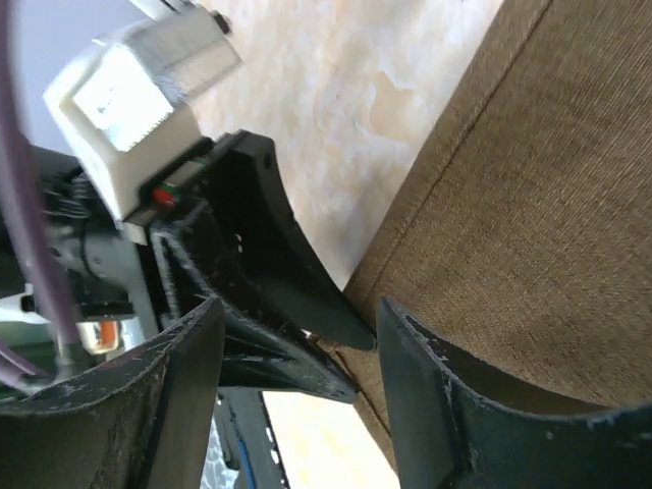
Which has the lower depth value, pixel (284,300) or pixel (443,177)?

Pixel (443,177), by the look of it.

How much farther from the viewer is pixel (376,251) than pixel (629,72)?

3.7 inches farther.

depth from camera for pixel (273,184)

Close to 8.0 inches.

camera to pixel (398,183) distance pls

I'd estimate 8.5 inches.

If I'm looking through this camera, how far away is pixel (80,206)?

Close to 7.6 inches.

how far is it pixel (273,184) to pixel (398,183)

About 2.4 inches apart.

